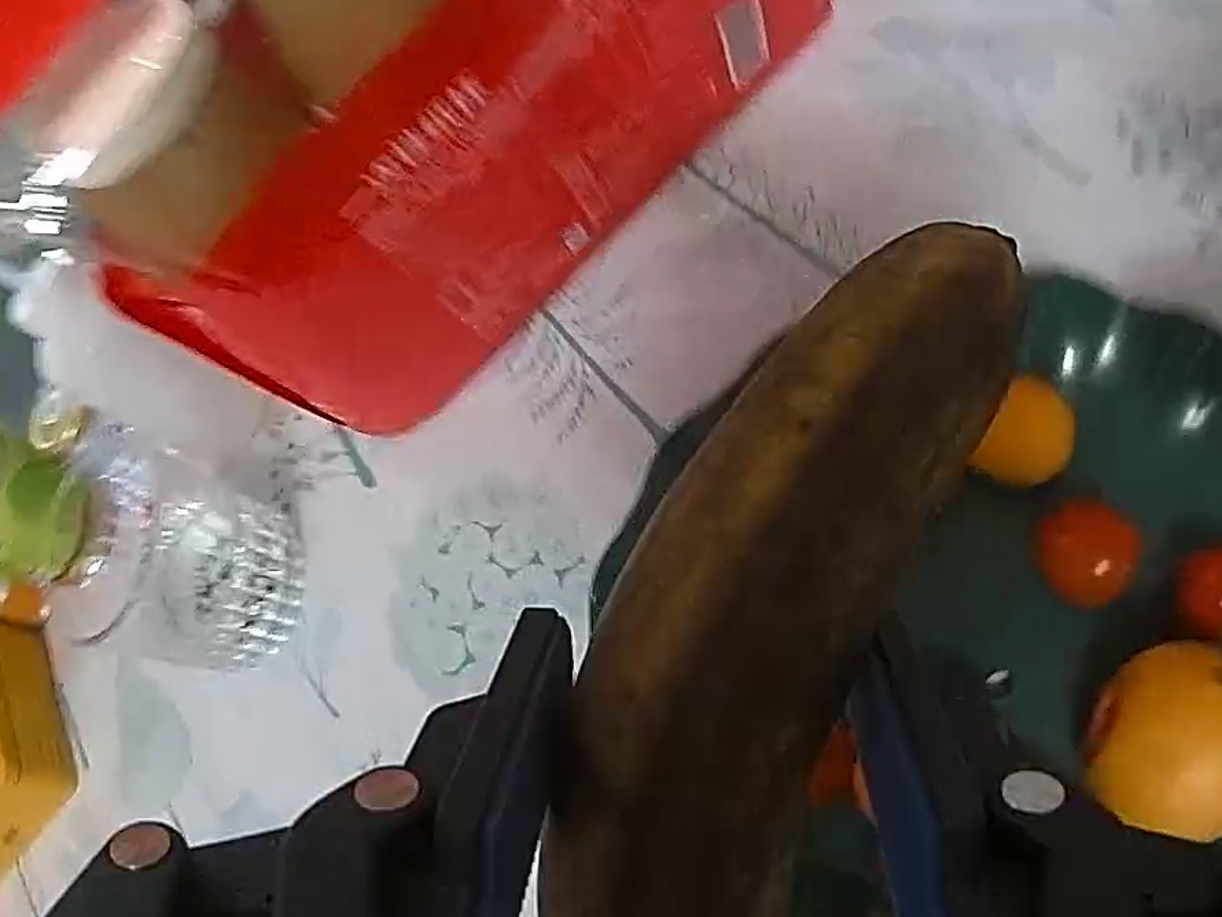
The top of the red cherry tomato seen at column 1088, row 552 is 3 cm above the table.
